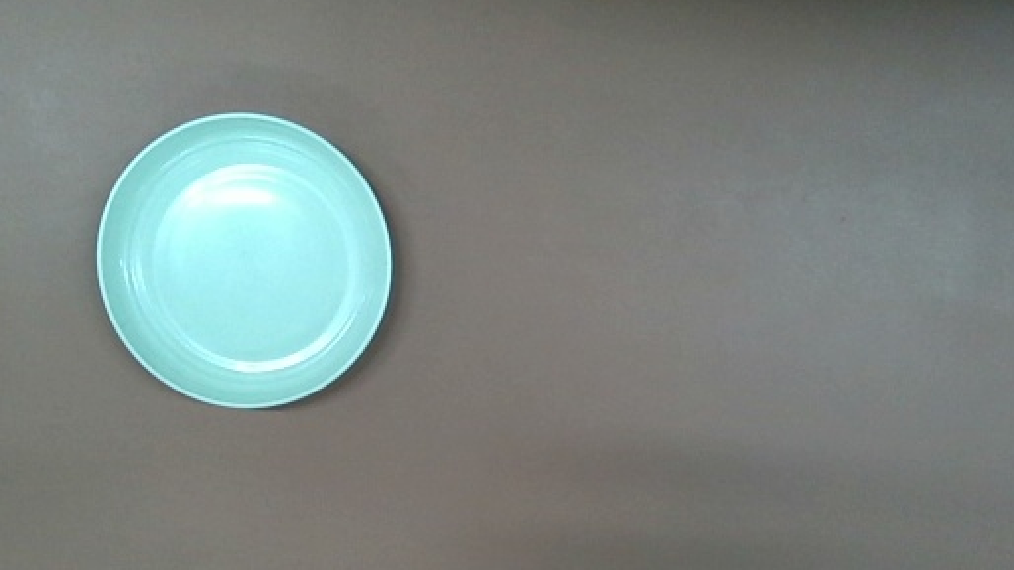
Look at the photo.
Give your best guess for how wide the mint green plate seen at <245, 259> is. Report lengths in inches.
7.9 inches
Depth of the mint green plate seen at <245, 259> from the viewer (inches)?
21.1 inches
